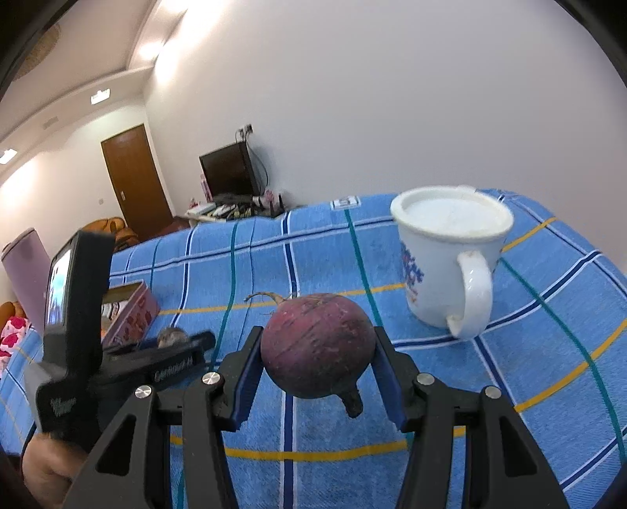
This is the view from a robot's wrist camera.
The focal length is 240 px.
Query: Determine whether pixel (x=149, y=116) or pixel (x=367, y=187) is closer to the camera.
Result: Pixel (x=367, y=187)
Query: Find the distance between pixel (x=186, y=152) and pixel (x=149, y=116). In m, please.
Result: 1.77 m
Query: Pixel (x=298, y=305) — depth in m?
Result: 0.10 m
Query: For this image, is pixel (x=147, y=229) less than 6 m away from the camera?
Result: Yes
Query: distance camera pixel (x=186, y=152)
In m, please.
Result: 2.41 m
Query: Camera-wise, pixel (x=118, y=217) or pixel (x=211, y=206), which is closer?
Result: Pixel (x=211, y=206)
